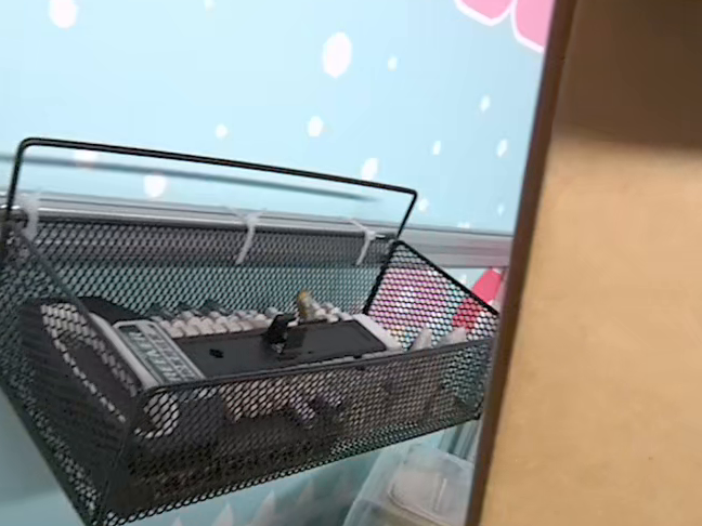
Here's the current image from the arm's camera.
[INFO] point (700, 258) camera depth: 15.0 cm.
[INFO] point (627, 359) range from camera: 15.5 cm.
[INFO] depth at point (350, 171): 65.5 cm.
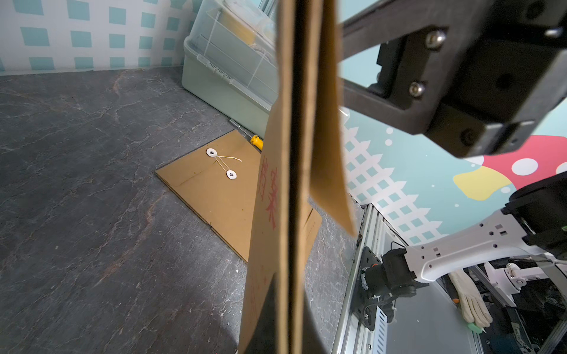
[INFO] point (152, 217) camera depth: 32.6 cm.
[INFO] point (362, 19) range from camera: 9.5 cm.
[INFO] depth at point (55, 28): 34.0 cm.
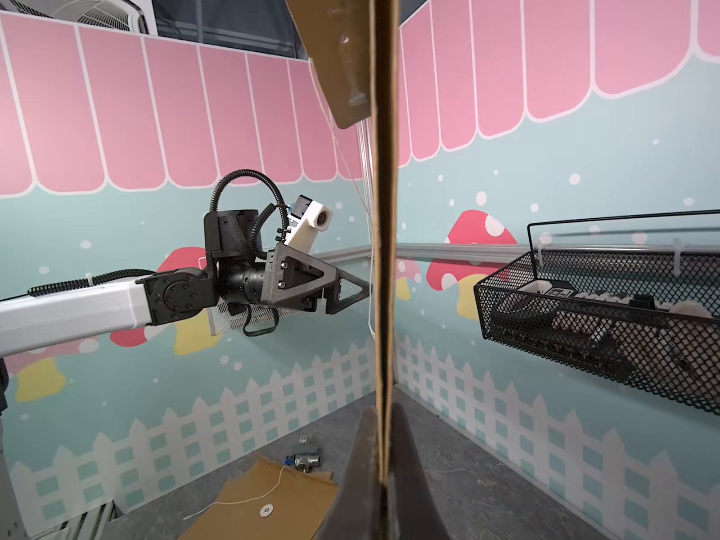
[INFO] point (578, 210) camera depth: 45.3 cm.
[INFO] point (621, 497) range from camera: 46.1 cm.
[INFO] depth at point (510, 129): 53.1 cm.
